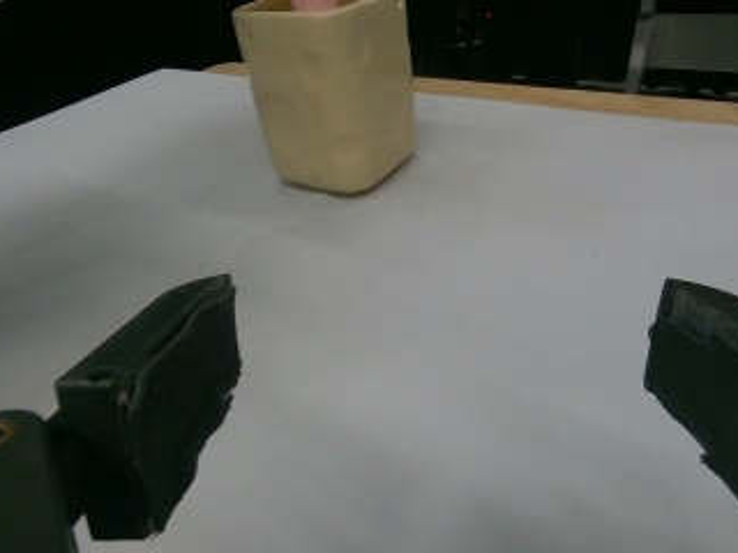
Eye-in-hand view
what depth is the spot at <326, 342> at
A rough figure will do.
It's roughly 9 in from the lens.
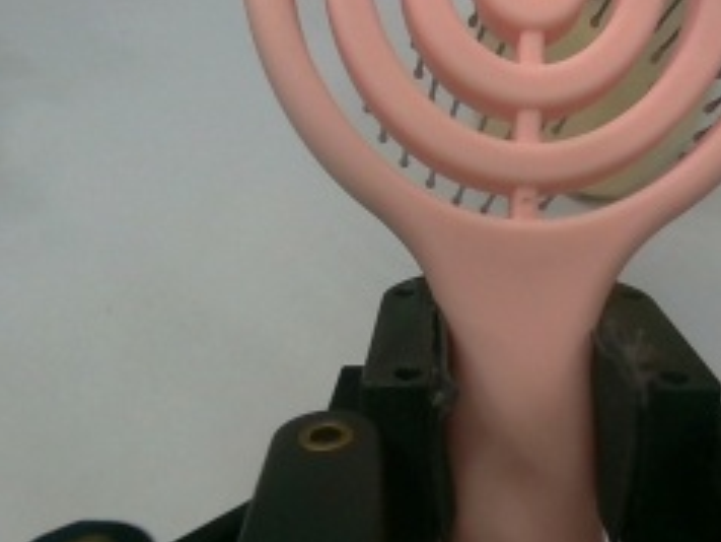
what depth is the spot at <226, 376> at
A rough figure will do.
It's roughly 9 in from the lens.
